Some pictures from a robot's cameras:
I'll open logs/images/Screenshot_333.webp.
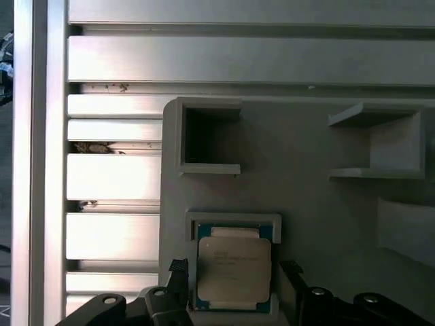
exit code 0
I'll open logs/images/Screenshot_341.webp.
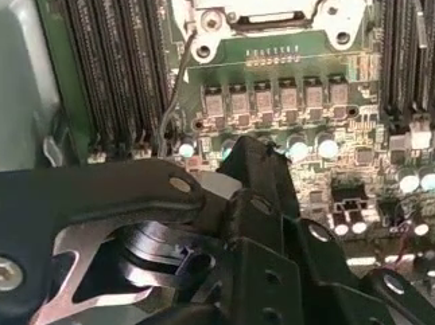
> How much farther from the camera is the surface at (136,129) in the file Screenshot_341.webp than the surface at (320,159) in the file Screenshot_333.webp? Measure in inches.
2.5
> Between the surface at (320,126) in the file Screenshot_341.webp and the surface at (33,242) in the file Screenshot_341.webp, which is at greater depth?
surface at (320,126) in the file Screenshot_341.webp
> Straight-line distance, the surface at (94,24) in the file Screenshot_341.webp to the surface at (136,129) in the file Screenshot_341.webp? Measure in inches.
1.9
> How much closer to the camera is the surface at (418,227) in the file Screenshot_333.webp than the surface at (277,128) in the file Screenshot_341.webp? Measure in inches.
3.7
